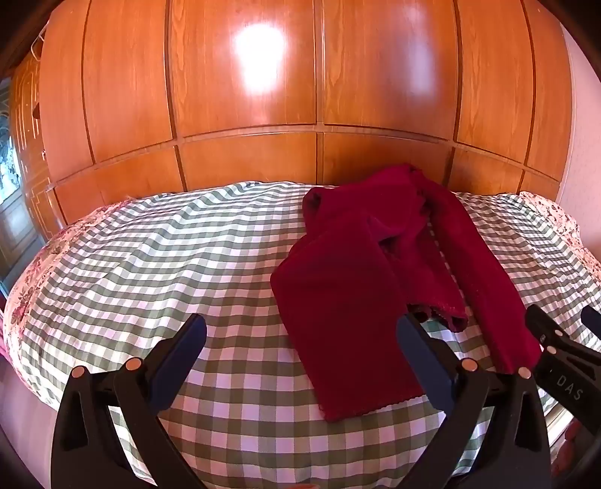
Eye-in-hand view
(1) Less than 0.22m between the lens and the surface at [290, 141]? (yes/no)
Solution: No
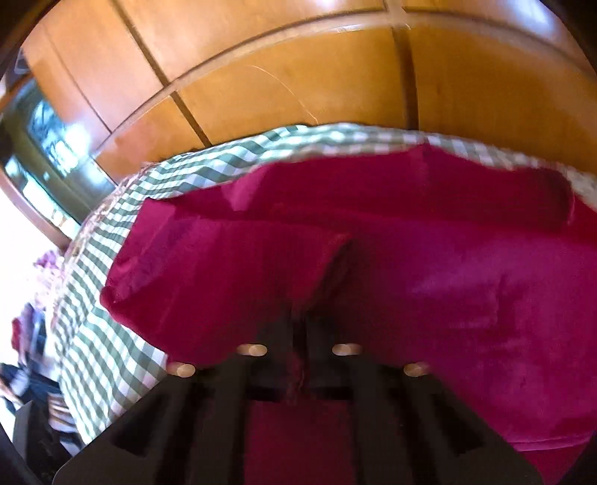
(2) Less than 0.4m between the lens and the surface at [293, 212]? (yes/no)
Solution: Yes
